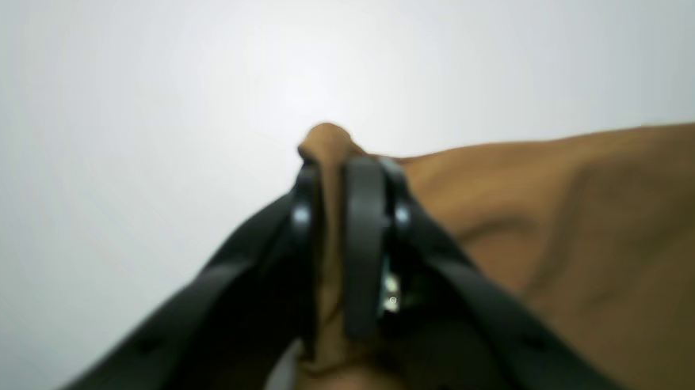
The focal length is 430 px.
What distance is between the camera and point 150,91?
142mm

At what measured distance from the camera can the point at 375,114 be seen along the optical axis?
0.142m

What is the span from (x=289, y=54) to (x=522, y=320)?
0.111 m

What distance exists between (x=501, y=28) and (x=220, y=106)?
9.6 centimetres

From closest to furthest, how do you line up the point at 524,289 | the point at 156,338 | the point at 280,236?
the point at 156,338, the point at 280,236, the point at 524,289

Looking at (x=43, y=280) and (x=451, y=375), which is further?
(x=43, y=280)

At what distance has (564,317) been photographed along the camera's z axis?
13.2cm

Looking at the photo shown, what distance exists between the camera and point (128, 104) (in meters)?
0.141

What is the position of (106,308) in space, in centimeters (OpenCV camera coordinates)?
(-7.7, 3.7, 13.6)

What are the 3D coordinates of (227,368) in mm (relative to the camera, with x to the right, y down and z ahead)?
(-21, 30, 72)

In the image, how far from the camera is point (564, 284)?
0.436 feet

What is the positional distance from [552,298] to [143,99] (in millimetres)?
145

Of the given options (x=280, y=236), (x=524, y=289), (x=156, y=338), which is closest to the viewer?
(x=156, y=338)

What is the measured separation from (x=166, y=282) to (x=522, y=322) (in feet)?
0.363

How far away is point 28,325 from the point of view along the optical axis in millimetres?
135

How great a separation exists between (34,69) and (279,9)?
0.271 ft

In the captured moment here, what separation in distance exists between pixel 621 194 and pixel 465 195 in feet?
0.167

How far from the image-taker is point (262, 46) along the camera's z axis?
14.4cm

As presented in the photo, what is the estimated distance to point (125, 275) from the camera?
0.449ft

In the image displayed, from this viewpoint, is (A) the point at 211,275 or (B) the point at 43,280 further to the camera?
(B) the point at 43,280

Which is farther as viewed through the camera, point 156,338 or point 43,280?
point 43,280

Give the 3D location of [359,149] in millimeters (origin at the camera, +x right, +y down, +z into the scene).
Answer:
(4, -14, 138)

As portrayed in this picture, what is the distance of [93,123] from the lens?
14.0cm
